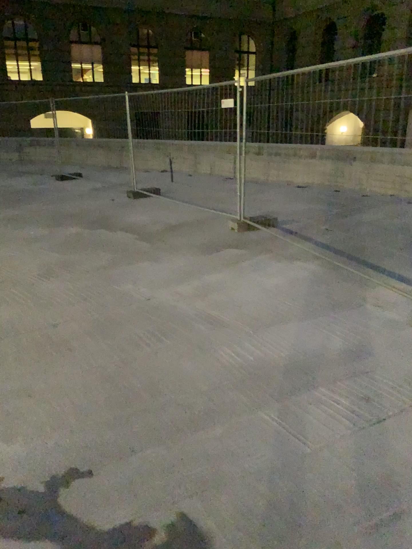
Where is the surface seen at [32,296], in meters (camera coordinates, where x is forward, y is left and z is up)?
(4.10, 1.55, -0.25)

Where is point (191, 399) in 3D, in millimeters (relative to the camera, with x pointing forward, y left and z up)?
(2566, 79, -734)

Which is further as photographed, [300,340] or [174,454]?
[300,340]

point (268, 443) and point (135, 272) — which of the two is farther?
point (135, 272)

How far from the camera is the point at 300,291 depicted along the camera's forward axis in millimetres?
4152

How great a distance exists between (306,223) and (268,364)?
2354mm

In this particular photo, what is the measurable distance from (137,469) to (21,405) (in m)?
0.87

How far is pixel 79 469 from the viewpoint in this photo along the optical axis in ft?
6.68

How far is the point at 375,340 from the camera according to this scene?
3.22 metres

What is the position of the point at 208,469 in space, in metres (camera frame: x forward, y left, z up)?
(2.04, -0.01, -0.90)

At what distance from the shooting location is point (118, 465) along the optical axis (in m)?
2.06

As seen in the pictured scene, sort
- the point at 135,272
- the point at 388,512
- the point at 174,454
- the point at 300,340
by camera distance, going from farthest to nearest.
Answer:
the point at 135,272 → the point at 300,340 → the point at 174,454 → the point at 388,512

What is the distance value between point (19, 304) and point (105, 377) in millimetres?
1530

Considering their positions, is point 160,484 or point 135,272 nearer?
point 160,484

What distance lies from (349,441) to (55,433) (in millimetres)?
1448

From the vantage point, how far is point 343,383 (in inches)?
106

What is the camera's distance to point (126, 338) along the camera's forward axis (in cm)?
329

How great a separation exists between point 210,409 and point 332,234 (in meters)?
2.73

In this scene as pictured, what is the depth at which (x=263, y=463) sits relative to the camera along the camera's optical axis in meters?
2.07

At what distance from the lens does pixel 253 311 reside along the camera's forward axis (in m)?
3.75

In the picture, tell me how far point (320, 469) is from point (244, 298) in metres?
2.10

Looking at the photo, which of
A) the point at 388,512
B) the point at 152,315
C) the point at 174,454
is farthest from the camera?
the point at 152,315

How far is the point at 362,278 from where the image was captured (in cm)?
445
